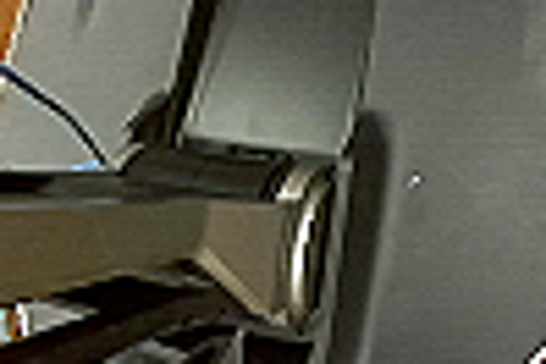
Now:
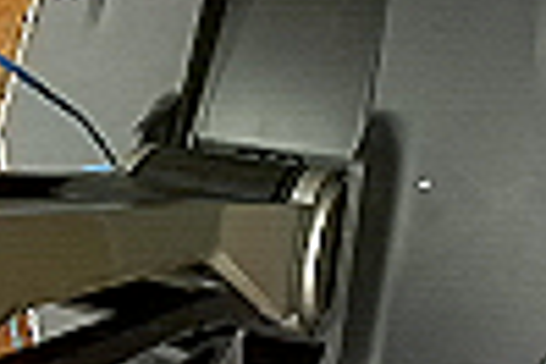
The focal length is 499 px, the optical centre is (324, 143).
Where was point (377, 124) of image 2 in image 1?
[366, 122]
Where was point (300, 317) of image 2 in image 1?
[289, 314]
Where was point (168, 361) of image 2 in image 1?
[164, 360]
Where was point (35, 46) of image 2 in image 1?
[24, 47]
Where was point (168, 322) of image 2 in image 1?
[152, 318]
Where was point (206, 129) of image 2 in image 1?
[195, 128]
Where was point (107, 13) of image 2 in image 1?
[96, 14]
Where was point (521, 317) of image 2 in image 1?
[508, 313]
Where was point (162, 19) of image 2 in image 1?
[152, 18]
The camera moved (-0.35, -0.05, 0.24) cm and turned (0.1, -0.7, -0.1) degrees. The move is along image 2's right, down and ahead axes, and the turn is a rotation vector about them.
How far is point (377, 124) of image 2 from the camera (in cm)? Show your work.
Match in image 1: (366, 122)
Lens distortion: small
Corrected for the turn = (366, 122) rotated by (-0.1, 0.7, 0.1) degrees = (372, 123)
Parallax in x = 372 - 377 = -5 px, too small to triangulate
Depth ≈ 41.7 cm
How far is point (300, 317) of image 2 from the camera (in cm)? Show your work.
Match in image 1: (289, 314)
Lens distortion: small
Corrected for the turn = (289, 314) rotated by (-0.1, 0.7, 0.1) degrees = (295, 315)
Parallax in x = 295 - 300 = -5 px, too small to triangulate
Depth ≈ 34.7 cm
